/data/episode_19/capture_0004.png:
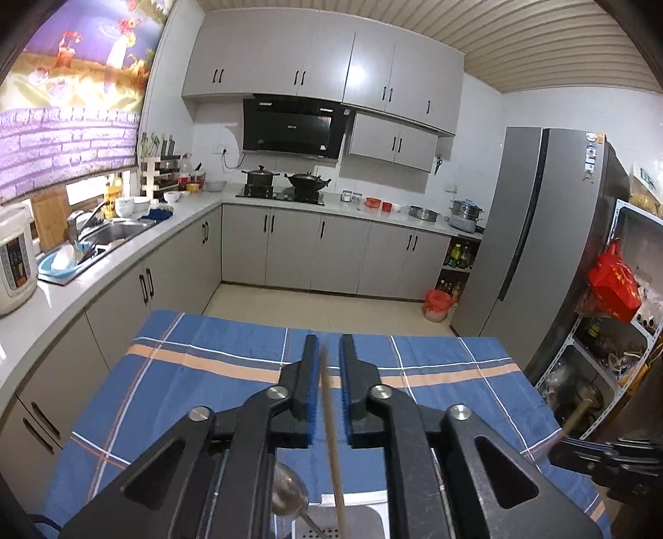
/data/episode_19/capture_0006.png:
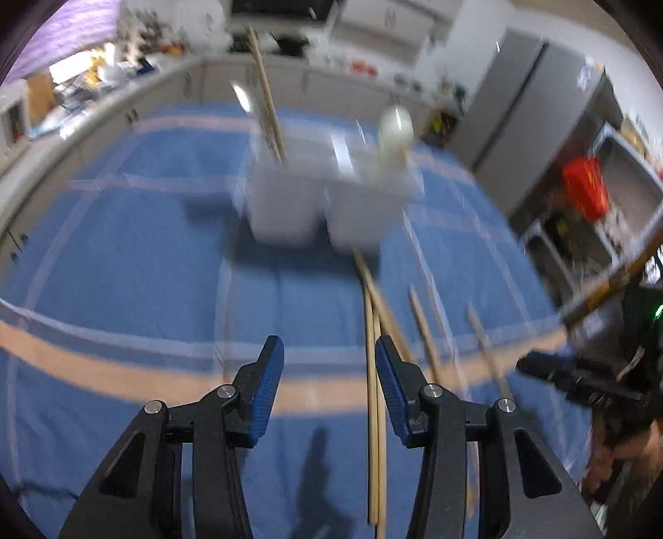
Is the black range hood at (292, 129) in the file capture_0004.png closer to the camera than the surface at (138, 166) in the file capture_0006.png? No.
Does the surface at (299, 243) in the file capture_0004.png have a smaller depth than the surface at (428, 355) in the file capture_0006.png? No.
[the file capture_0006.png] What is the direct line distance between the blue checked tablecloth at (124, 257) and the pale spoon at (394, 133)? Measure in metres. 0.30 m.
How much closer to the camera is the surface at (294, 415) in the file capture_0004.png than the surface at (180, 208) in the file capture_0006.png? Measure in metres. 0.17 m.
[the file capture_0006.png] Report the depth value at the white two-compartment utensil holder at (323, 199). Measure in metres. 0.21 m.
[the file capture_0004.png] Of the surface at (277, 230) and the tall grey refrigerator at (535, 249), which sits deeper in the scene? The surface at (277, 230).
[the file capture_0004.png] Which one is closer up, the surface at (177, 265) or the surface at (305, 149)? The surface at (177, 265).
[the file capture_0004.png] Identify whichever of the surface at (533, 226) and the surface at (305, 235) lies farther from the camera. The surface at (305, 235).
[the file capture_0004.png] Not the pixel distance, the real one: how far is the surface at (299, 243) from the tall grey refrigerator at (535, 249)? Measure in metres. 1.71 m.
